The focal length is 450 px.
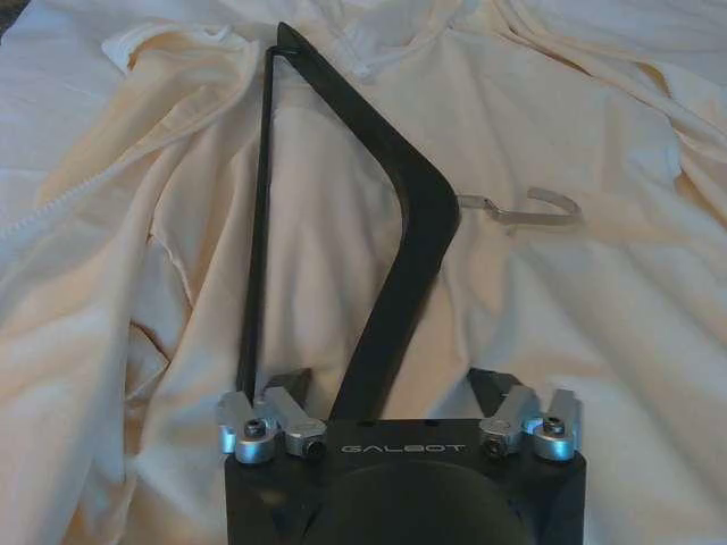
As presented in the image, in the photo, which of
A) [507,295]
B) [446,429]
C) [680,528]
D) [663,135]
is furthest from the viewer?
[663,135]

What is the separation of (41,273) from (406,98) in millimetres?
296

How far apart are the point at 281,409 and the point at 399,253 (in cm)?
13.2

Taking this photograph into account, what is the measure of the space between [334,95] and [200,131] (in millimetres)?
110

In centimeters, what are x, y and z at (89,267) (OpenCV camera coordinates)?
(-13.8, -0.5, 22.1)

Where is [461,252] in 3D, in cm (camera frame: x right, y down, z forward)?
(5.9, -1.6, 27.2)

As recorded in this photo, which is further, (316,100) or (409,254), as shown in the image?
(316,100)

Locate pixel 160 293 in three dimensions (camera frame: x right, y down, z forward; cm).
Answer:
(-9.9, 0.7, 21.6)

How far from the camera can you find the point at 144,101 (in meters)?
0.300

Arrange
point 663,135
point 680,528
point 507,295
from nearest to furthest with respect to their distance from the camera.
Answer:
point 680,528
point 507,295
point 663,135

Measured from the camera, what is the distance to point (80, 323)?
18.9 cm

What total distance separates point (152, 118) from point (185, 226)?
0.102 metres

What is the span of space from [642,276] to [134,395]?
11.43 inches

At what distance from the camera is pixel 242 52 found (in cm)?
37.7

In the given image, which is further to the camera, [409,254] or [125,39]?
[125,39]

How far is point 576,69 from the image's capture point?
0.414 meters

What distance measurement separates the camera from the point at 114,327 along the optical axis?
0.618ft

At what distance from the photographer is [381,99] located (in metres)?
0.379

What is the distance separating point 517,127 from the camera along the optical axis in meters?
0.367

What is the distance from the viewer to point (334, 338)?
0.227m

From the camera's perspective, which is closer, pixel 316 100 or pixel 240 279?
pixel 240 279

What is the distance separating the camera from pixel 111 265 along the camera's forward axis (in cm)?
21.3

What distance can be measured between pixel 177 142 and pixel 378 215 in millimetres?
137
